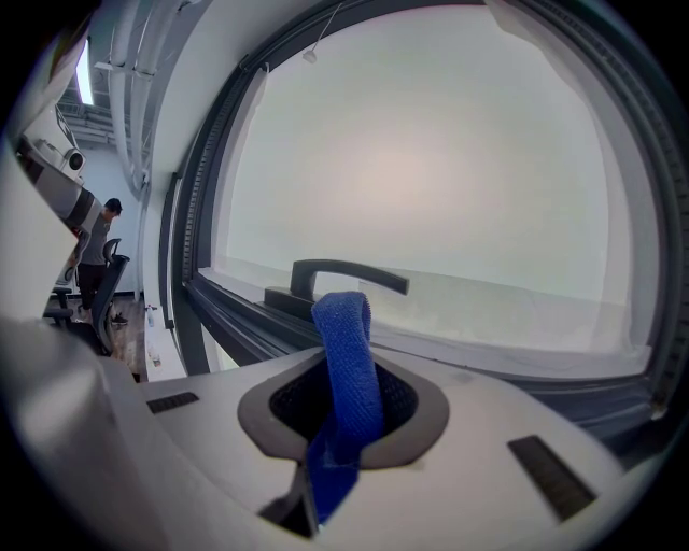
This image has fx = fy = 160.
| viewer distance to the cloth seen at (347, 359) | 2.7 inches |
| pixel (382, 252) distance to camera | 6.2 inches |
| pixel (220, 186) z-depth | 14.0 inches |
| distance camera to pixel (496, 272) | 4.2 inches |
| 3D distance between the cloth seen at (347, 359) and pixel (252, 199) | 13.3 inches |
